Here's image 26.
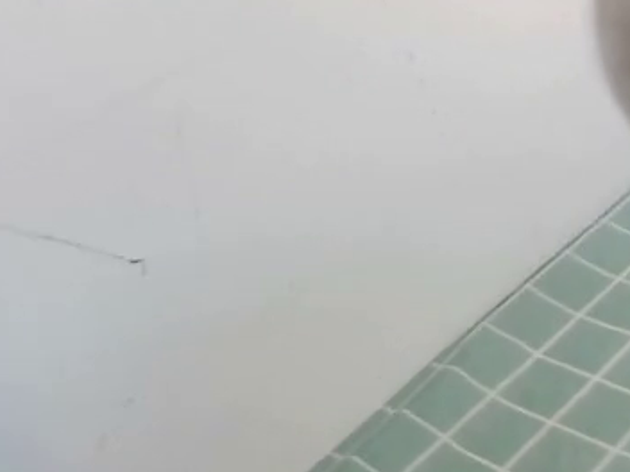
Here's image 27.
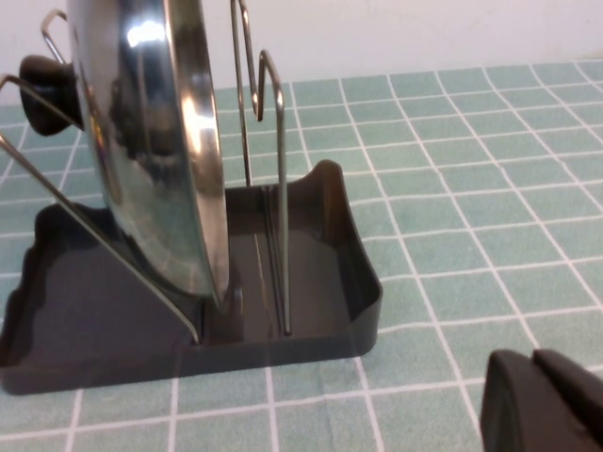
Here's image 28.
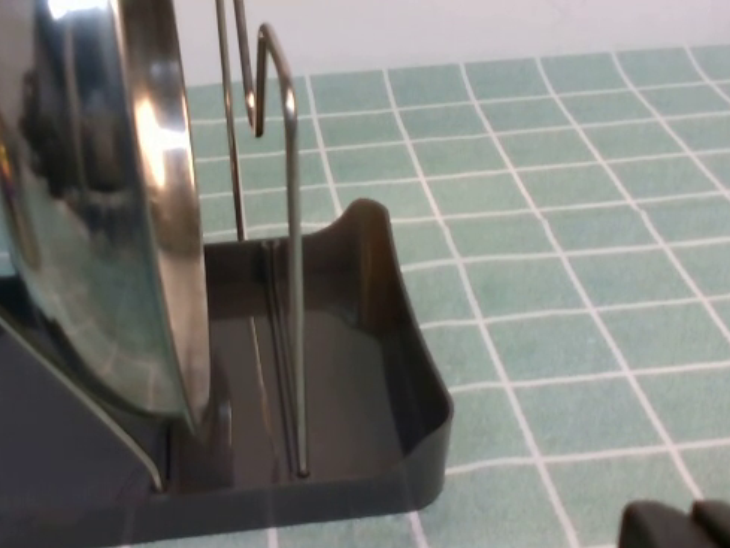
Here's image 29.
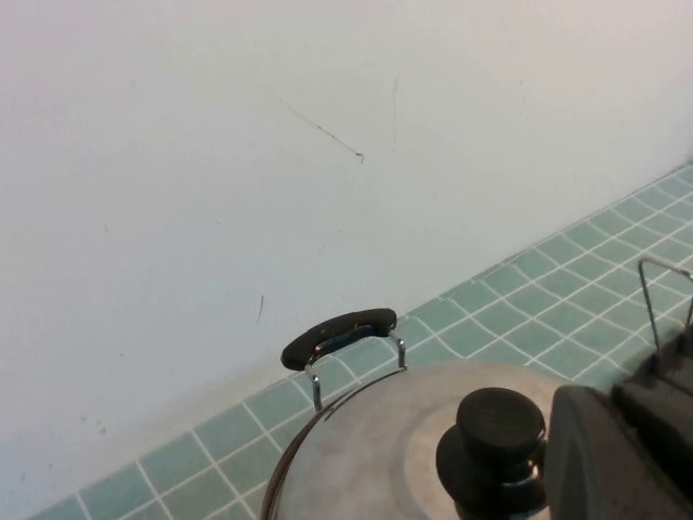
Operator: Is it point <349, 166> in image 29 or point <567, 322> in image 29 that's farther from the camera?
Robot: Point <567, 322> in image 29.
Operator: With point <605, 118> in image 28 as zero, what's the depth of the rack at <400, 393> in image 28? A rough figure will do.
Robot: About -22 centimetres.
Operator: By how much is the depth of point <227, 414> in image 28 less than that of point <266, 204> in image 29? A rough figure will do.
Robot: 16 centimetres.
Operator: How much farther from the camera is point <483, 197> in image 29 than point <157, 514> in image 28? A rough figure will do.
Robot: 39 centimetres.
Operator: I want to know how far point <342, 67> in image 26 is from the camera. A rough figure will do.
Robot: About 57 centimetres.
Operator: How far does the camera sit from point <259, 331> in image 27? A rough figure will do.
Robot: About 35 centimetres.
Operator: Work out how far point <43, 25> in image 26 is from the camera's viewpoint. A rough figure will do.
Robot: About 42 centimetres.
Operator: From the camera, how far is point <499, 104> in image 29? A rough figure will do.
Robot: About 65 centimetres.
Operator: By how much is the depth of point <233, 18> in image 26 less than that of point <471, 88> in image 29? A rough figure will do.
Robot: 11 centimetres.
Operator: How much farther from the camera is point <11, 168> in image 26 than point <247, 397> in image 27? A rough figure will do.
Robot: 12 centimetres.
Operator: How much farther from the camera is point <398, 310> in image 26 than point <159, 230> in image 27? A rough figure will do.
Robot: 45 centimetres.
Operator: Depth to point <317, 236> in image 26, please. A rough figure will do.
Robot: About 60 centimetres.
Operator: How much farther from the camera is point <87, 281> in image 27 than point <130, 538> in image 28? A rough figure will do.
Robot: 7 centimetres.
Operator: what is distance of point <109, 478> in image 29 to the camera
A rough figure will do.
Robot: About 52 centimetres.
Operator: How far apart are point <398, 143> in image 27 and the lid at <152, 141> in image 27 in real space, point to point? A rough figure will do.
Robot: About 35 centimetres.
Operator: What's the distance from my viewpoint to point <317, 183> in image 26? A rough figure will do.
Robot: About 58 centimetres.
